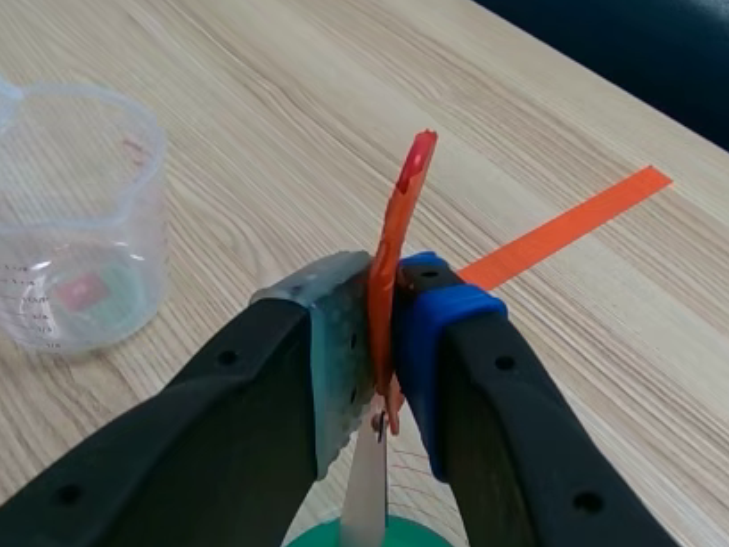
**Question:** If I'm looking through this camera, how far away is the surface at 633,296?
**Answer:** 14.1 in

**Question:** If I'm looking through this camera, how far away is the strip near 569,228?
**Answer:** 15.5 in

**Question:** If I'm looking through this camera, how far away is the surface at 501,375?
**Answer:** 3.4 in

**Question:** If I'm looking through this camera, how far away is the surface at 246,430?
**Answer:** 3.4 in

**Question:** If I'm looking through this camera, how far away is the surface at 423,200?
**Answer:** 16.0 in

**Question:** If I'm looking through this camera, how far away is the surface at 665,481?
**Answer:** 11.2 in

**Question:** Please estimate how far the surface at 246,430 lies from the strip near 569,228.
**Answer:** 13.2 in

